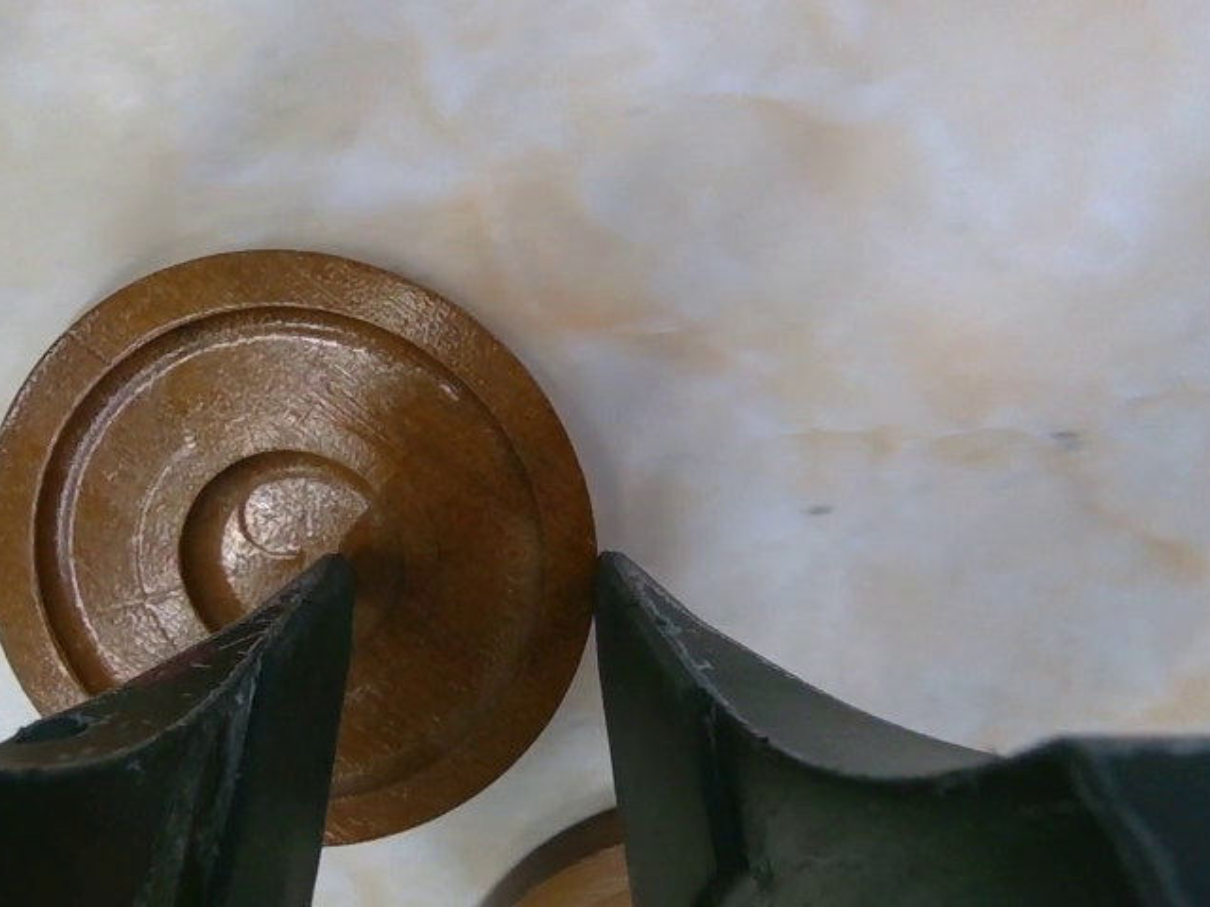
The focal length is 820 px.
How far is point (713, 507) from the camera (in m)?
0.152
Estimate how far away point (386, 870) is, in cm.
16.6
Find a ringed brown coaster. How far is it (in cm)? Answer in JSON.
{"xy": [273, 416], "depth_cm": 14.4}
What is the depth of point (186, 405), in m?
0.145
